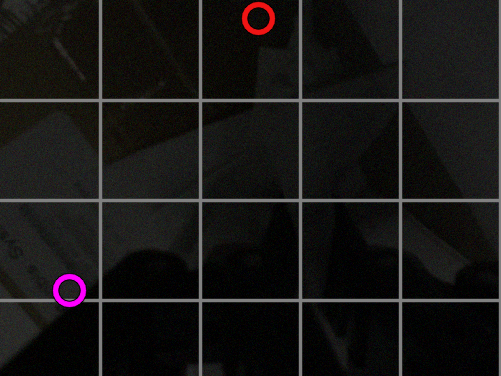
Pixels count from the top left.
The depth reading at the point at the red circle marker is 17.0 centimetres.
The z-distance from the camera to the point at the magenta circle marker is 19.2 centimetres.
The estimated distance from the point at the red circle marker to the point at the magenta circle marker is 10.2 centimetres.
